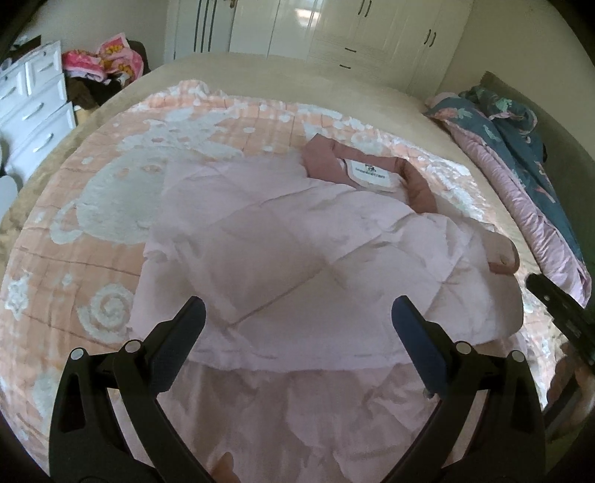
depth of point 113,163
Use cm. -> The depth is 26.5 centimetres.
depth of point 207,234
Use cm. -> The depth is 17.4 centimetres.
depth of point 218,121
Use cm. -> The depth is 40.1 centimetres.
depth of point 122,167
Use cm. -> The depth is 26.6 centimetres.
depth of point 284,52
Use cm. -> The depth is 175.0 centimetres.
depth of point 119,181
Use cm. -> The depth is 25.0 centimetres.
